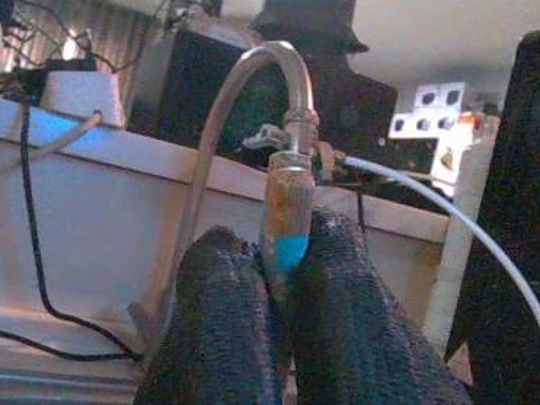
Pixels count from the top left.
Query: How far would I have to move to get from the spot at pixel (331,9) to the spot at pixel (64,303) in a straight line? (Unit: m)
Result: About 0.508 m
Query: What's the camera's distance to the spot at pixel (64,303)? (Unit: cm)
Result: About 56.2 cm
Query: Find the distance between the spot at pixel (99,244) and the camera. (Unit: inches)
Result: About 22.5 in
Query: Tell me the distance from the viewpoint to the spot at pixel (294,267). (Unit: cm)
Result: About 8.5 cm
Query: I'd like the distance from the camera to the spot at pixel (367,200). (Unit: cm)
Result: About 70.3 cm
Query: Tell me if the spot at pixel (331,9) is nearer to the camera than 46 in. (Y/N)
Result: Y
